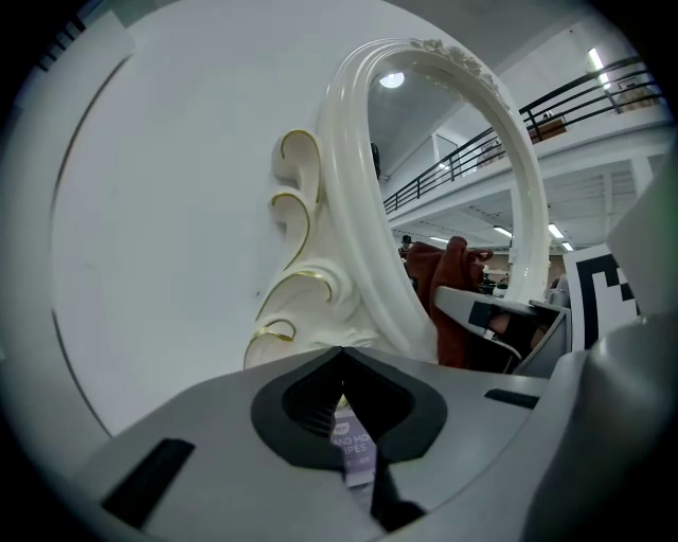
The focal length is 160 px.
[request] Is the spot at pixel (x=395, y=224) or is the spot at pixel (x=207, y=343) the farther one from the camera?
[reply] spot at pixel (x=395, y=224)
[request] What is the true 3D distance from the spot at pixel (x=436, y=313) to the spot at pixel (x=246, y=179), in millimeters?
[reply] 227
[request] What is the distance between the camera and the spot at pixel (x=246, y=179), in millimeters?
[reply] 128
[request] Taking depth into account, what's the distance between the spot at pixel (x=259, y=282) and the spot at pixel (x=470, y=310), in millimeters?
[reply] 182
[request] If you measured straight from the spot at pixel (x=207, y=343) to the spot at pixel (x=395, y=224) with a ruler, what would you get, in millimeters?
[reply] 5617
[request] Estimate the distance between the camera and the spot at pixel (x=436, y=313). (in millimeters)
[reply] 143
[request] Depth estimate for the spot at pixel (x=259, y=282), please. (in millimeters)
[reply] 141
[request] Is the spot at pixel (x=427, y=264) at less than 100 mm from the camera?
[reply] no
